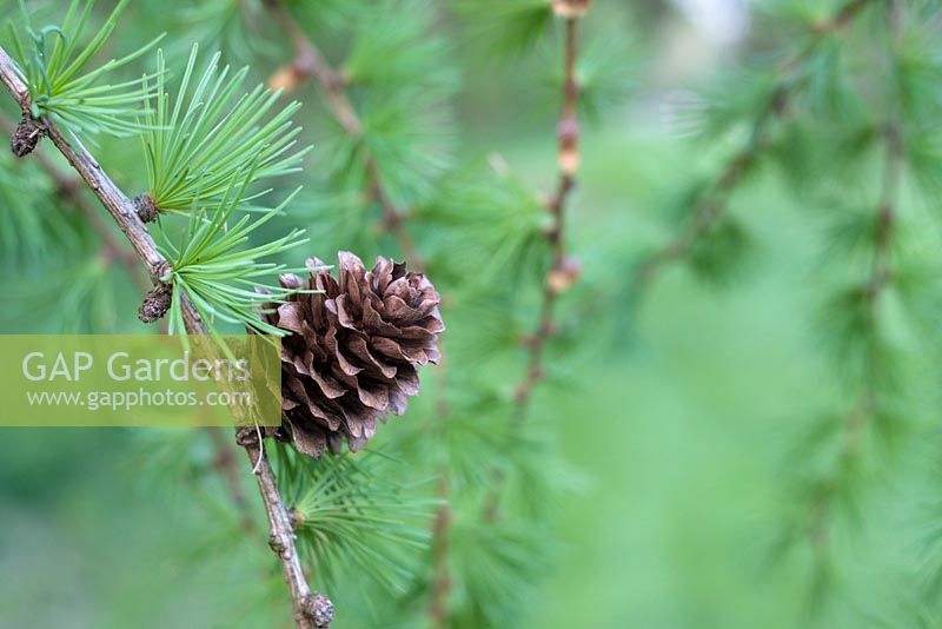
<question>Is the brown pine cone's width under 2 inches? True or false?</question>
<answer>true</answer>
